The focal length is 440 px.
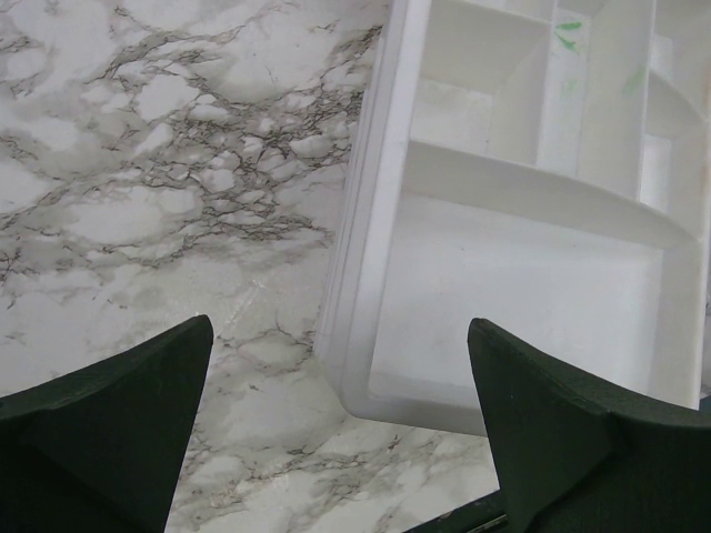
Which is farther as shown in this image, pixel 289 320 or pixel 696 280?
pixel 289 320

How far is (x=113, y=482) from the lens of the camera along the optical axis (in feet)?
0.293

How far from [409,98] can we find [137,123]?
343 millimetres

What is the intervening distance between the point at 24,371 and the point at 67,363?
3.3cm

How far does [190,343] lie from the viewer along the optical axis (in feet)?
0.425

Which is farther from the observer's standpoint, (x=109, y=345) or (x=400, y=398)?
(x=109, y=345)

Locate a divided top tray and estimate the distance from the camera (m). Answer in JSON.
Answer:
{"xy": [522, 200], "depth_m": 0.196}

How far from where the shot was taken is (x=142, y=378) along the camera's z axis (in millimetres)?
101

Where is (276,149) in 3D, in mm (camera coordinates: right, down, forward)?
(-80, -117, 416)

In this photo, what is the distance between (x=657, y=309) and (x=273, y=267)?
29.5 cm

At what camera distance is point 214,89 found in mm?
415

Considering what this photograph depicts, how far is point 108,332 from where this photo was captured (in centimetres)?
37.6

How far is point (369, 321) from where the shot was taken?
0.465ft

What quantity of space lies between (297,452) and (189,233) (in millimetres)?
219

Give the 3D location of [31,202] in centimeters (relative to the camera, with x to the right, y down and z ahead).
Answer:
(-29.0, -6.1, 38.1)

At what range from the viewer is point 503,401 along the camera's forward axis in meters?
0.115

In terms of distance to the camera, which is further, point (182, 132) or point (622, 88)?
point (182, 132)

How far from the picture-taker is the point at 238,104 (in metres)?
0.417
